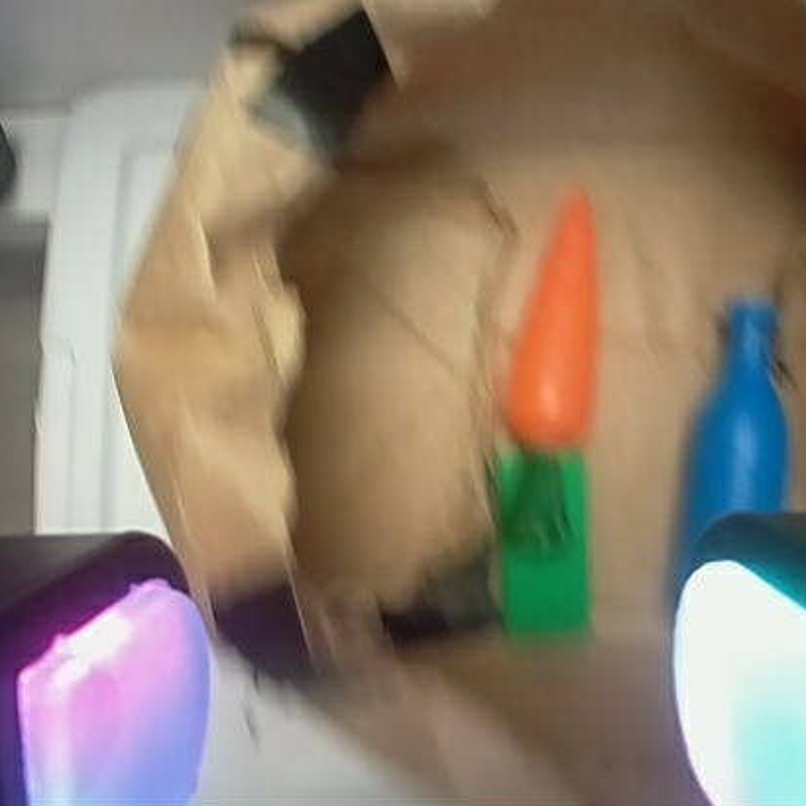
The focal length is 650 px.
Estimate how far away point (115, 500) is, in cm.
23.7
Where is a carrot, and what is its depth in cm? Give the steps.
Position in the image: (557, 348)
Endpoints: (527, 313), (597, 323)
Apparent size = √((597 − 527)² + (323 − 313)²) = 71 px
Real size ≈ 2.5 cm
Depth = focal length × real size / apparent size = 650 × 2.5 / 71 = 22.9 cm
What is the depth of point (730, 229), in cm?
24.5
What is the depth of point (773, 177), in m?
0.25
